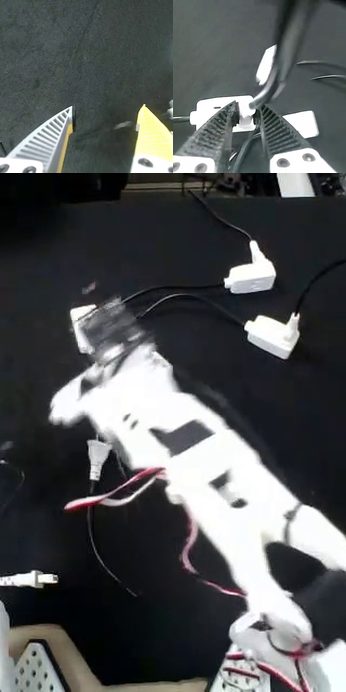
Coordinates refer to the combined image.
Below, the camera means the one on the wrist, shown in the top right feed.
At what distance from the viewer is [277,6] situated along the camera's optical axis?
0.930 ft

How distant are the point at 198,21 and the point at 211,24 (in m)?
0.02

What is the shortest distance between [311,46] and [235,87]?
5.17 inches

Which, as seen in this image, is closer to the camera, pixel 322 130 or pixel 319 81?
pixel 322 130

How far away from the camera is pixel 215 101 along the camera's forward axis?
0.14 meters

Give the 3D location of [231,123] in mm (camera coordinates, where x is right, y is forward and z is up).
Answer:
(-19, 110, -25)

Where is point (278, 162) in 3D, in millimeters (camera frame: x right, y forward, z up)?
(9, 76, -35)

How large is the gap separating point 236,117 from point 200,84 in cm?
12.1

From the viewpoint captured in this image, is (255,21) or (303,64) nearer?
(303,64)

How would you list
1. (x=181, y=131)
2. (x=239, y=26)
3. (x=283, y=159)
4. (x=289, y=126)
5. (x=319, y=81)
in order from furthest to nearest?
(x=239, y=26) → (x=319, y=81) → (x=181, y=131) → (x=289, y=126) → (x=283, y=159)

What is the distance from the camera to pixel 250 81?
8.85 inches

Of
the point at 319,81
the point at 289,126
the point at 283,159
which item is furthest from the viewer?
the point at 319,81

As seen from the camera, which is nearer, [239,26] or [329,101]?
[329,101]

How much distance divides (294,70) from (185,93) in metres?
0.15

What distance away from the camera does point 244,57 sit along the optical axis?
0.790 ft

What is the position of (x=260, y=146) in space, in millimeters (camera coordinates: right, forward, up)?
(1, 191, -69)

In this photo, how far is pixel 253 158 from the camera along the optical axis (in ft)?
0.61

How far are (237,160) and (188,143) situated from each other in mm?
111

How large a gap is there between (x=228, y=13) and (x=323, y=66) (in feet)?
0.58

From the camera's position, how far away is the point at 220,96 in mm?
215

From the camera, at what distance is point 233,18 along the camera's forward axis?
27.1 centimetres

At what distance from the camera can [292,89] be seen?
22.1cm

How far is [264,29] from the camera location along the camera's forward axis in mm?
263
